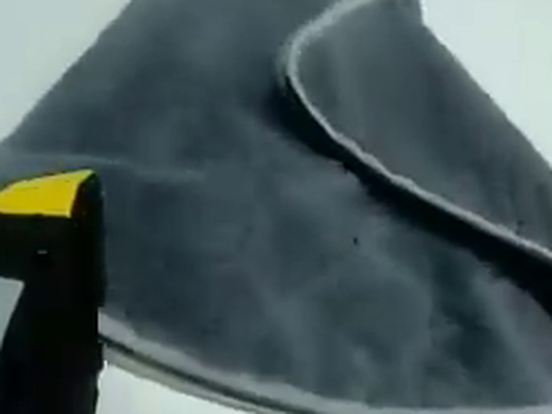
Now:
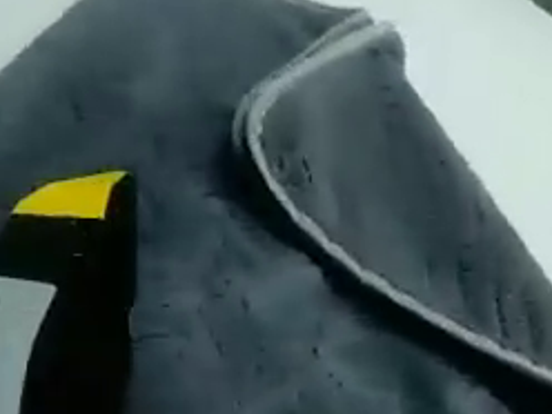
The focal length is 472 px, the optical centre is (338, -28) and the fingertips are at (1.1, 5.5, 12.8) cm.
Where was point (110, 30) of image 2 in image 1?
[166, 16]
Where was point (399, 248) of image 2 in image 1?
[425, 156]
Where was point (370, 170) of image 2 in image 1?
[394, 97]
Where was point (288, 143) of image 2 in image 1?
[321, 78]
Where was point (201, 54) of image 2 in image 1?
[246, 22]
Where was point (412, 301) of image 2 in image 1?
[439, 199]
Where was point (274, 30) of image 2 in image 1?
out of view
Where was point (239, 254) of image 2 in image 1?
[287, 168]
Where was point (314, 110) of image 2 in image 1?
[341, 51]
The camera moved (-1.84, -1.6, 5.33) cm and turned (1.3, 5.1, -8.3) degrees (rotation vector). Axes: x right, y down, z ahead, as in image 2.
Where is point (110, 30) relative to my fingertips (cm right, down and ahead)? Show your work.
In image 1: (166, 16)
Lens distortion: too large to triangulate
Estimated depth ≈ 23.4 cm
Right of the camera ≈ -12.4 cm
Down from the camera ≈ 3.1 cm
Offset = (right, down, depth) − fingertips = (-12.4, 3.1, 23.4) − (1.1, 5.5, 12.8) = (-13.5, -2.4, 10.6) cm
If I closed now, would that point be between the fingertips? no
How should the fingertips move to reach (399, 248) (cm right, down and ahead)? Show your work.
In image 1: (425, 156)
Lens distortion: too large to triangulate
Estimated depth ≈ 18.7 cm
Right of the camera ≈ 2.8 cm
Down from the camera ≈ 12.6 cm
Offset = (right, down, depth) − fingertips = (2.8, 12.6, 18.7) − (1.1, 5.5, 12.8) = (1.7, 7.1, 5.9) cm
If I closed now, would that point be between the fingertips? no
